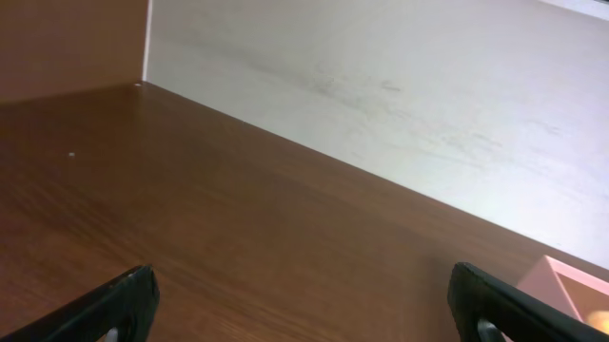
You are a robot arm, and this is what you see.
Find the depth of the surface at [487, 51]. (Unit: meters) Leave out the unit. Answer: 0.499
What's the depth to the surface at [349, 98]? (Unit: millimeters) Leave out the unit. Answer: 588
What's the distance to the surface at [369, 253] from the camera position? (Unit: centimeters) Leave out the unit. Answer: 40.7
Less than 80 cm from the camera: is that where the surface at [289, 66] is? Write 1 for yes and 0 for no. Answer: 1
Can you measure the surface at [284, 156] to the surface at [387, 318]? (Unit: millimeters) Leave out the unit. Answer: 343
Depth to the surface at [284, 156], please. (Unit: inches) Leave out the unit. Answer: 23.0
